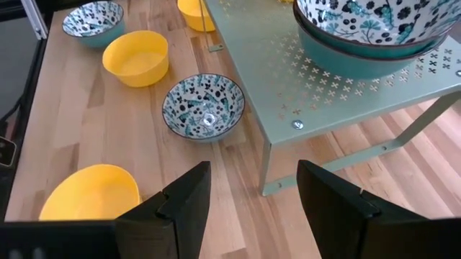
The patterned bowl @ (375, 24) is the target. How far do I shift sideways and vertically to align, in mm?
right 126mm and up 73mm

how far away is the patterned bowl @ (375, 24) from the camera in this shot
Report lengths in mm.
224mm

